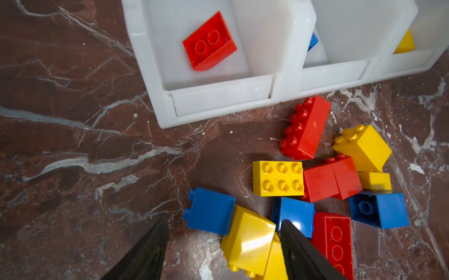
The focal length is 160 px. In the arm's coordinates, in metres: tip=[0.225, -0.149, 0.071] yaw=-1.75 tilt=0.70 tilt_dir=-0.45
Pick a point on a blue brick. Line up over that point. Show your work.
Blue brick: pixel (208, 216)
Where the gripper would land: (209, 211)
Gap right in the image ≈ -0.001 m
Gap up in the image ≈ -0.004 m
Image right, in the arm's axes = (cos(yaw), sin(yaw)) = (cos(-1.75), sin(-1.75)) = (-0.178, -0.984)
Image up, in the arm's axes = (-sin(yaw), cos(yaw)) = (0.984, -0.178)
Move = gap right · image right + gap up · image up = -0.001 · (-0.178, -0.984) + (-0.004) · (0.984, -0.178) = (-0.004, 0.002) m
Goal = tip + move = (0.225, -0.149) + (-0.004, 0.002) = (0.221, -0.147) m
Distance to move = √((-0.004)² + 0.002²) = 0.004 m
Lined up to begin with (within 0.02 m)? 0.004 < 0.02, so yes
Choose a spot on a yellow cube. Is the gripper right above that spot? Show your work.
Yellow cube: pixel (247, 244)
Where the gripper would land: (209, 211)
Gap right in the image ≈ 0.030 m
Gap up in the image ≈ -0.023 m
Image right, in the arm's axes = (cos(yaw), sin(yaw)) = (cos(-1.75), sin(-1.75)) = (-0.178, -0.984)
Image up, in the arm's axes = (-sin(yaw), cos(yaw)) = (0.984, -0.178)
Move = gap right · image right + gap up · image up = 0.030 · (-0.178, -0.984) + (-0.023) · (0.984, -0.178) = (-0.028, -0.025) m
Goal = tip + move = (0.225, -0.149) + (-0.028, -0.025) = (0.197, -0.174) m
Distance to move = √((-0.028)² + (-0.025)²) = 0.038 m
Lined up (within 0.02 m)? 0.038 ≥ 0.02, so no
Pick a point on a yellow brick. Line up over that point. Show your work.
Yellow brick: pixel (360, 143)
Where the gripper would land: (209, 211)
Gap right in the image ≈ 0.164 m
Gap up in the image ≈ 0.061 m
Image right, in the arm's axes = (cos(yaw), sin(yaw)) = (cos(-1.75), sin(-1.75)) = (-0.178, -0.984)
Image up, in the arm's axes = (-sin(yaw), cos(yaw)) = (0.984, -0.178)
Move = gap right · image right + gap up · image up = 0.164 · (-0.178, -0.984) + 0.061 · (0.984, -0.178) = (0.031, -0.172) m
Goal = tip + move = (0.225, -0.149) + (0.031, -0.172) = (0.256, -0.321) m
Distance to move = √(0.031² + (-0.172)²) = 0.175 m
Lined up to begin with (within 0.02 m)? 0.175 ≥ 0.02, so no
